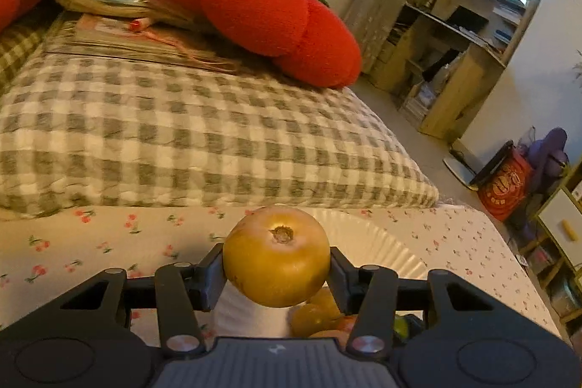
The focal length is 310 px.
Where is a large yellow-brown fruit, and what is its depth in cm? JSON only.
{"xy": [276, 256], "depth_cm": 12.0}
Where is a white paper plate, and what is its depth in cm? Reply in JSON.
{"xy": [374, 241], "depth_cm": 28.5}
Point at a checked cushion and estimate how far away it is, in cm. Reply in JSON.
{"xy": [184, 140], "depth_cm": 26.1}
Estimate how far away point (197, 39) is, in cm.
39.1
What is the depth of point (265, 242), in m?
0.12
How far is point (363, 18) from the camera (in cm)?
198.9
